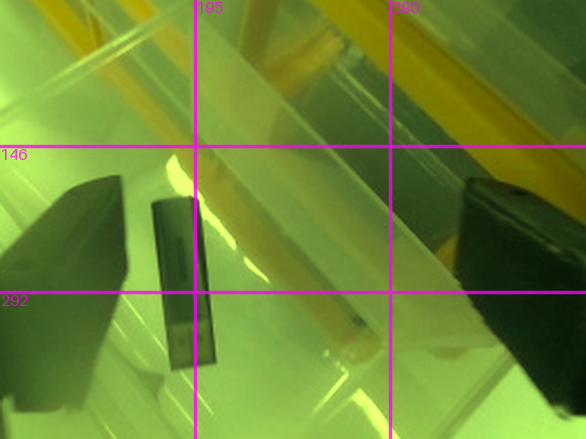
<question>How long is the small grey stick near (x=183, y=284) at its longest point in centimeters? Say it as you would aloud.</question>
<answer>Six centimetres.</answer>
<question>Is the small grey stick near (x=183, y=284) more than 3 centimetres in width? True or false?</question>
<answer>False.</answer>
